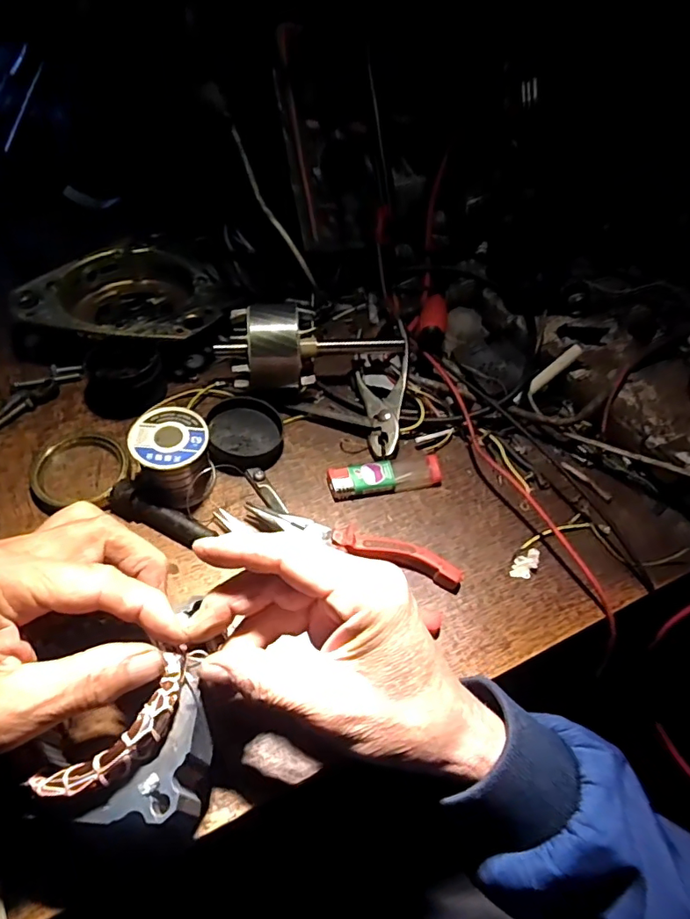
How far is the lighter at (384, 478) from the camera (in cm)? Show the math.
Opposite edges: (328, 486), (440, 469)
Real size ≈ 8.4 cm
Apparent size = √((440 - 328)² + (486 - 469)²) = 113 px
Focal length ≈ 520 px
Distance from the camera = focal length · real size / apparent size = 520 · 8.4 / 113 = 38.7 cm
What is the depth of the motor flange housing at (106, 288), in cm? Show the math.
Opposite edges: (12, 291), (229, 304)
Real size ≈ 19.3 cm
Apparent size = √((229 - 12)² + (304 - 291)²) = 217 px
Distance from the camera = focal length · real size / apparent size = 520 · 19.3 / 217 = 46.2 cm
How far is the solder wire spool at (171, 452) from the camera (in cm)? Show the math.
Opposite edges: (172, 406), (172, 509)
Real size ≈ 7.2 cm
Apparent size = 509 - 406 = 103 px
Distance from the camera = focal length · real size / apparent size = 520 · 7.2 / 103 = 36.3 cm
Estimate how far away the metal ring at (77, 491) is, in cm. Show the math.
Opposite edges: (29, 474), (129, 474)
Real size ≈ 7.2 cm
Apparent size = 129 - 29 = 100 px
Distance from the camera = focal length · real size / apparent size = 520 · 7.2 / 100 = 37.4 cm
